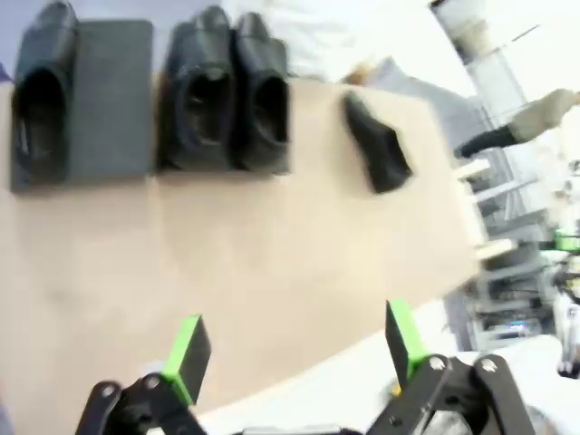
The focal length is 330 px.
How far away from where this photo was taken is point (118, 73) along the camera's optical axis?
388 mm

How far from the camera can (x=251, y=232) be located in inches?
21.61

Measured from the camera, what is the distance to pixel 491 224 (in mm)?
2705

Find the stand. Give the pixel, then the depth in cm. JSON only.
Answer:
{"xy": [113, 101], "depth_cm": 38.8}

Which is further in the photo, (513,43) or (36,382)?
(513,43)

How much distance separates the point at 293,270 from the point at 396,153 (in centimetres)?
34.3

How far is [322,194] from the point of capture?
0.65 meters

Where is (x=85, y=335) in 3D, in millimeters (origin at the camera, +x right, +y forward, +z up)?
(-280, 368, -153)

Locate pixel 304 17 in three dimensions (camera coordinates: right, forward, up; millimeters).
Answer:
(27, 632, 454)

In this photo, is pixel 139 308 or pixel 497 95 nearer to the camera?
pixel 139 308

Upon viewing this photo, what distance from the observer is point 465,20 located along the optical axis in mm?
3541

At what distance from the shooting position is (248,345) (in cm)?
49.3

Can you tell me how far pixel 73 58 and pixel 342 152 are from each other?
55.7 cm

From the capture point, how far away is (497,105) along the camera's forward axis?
3.57 m

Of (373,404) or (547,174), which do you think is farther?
(547,174)

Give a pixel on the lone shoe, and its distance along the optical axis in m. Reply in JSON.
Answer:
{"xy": [379, 146], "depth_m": 0.678}

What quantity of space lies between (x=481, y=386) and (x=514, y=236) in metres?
2.74

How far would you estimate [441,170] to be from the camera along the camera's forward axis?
0.93 meters

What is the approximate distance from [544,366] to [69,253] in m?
0.98
